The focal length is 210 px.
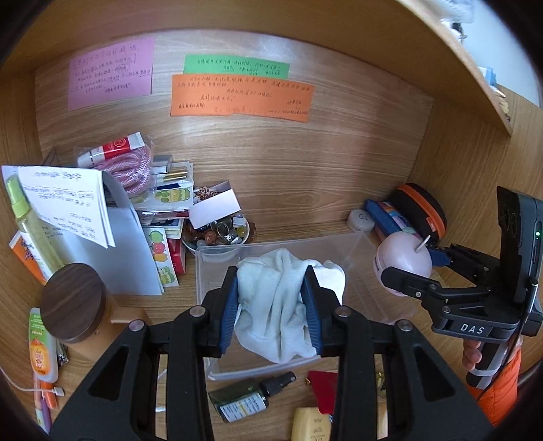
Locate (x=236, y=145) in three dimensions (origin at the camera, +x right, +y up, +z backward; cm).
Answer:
(-5.4, 11.5, -30.5)

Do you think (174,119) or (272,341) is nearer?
(272,341)

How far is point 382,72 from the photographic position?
269 millimetres

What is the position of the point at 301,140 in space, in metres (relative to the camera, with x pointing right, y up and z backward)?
(0.050, 0.132, -0.330)

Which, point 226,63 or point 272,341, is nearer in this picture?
point 272,341

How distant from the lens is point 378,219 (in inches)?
16.34

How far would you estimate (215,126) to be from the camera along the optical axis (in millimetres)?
276

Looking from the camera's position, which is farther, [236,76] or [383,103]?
[383,103]

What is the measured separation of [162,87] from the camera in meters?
0.213

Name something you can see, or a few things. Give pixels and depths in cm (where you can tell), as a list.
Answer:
- wooden tabletop [180,302]: 26.1 cm
- crumpled white cloth [282,305]: 11.1 cm
- clear plastic box [360,271]
- dark spray bottle [251,397]: 14.7 cm

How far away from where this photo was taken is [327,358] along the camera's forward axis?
0.733 ft

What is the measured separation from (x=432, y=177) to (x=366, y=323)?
48.1 cm

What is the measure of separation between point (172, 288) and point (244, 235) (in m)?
0.139

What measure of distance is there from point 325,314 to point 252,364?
0.197 meters

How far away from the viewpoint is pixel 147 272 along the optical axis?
237mm

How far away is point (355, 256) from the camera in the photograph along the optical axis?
0.339 meters

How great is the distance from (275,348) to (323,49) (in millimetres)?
365

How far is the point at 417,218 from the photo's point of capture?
0.362 metres
